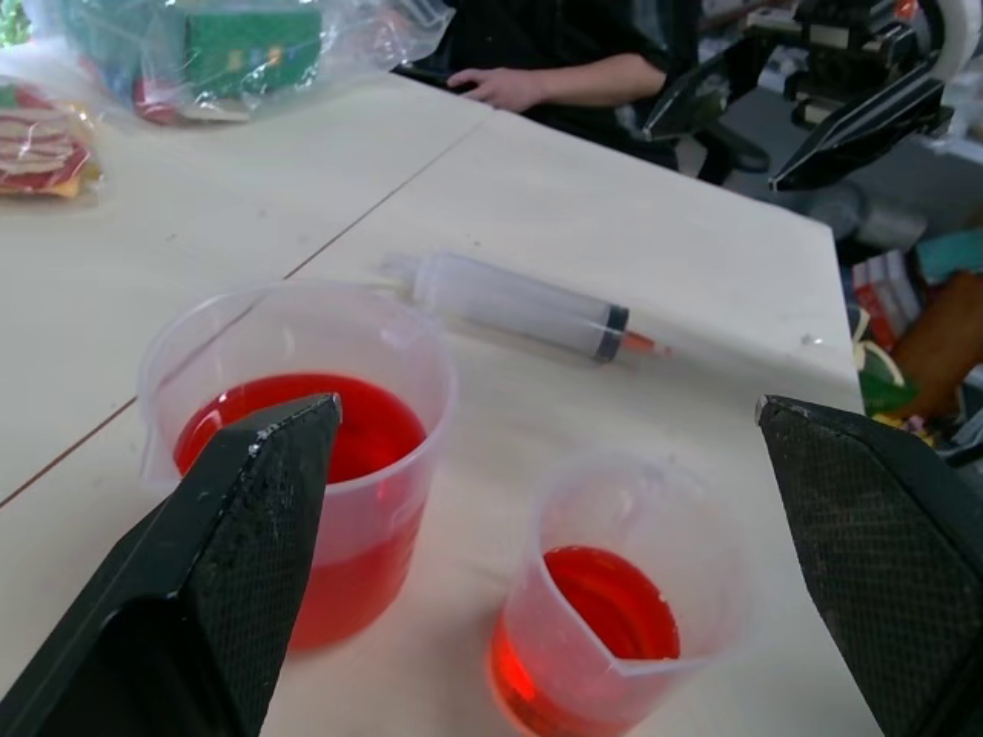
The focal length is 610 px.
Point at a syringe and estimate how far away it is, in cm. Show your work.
Position in the image: (489, 295)
Edges: (382, 264), (666, 349)
Span in pixels = sqrt((666 - 382)**2 + (349 - 264)**2) = 296 px
True span ~ 19.4 cm
Distance from the camera = focal length * true span / span in pixels = 610 * 19.4 / 296 = 40.0 cm
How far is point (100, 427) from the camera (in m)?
0.260
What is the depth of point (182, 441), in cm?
18.1
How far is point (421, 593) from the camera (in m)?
0.239
